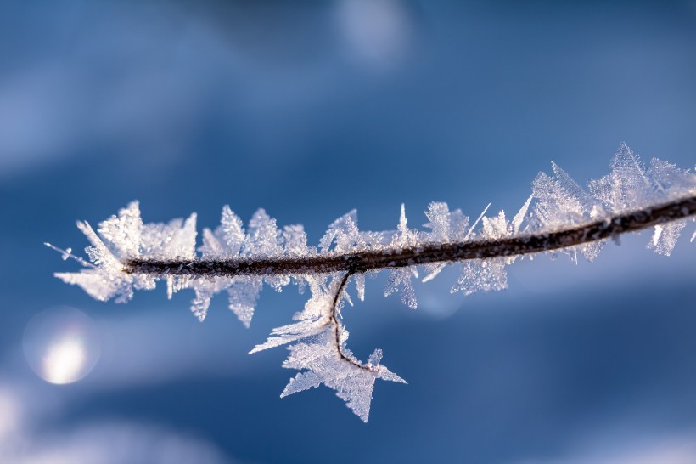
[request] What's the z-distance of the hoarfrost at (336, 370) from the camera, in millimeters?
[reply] The camera is 116 mm from the hoarfrost at (336, 370).
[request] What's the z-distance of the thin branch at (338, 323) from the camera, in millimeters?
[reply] The camera is 113 mm from the thin branch at (338, 323).
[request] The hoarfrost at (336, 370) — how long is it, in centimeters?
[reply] 2.0 cm.
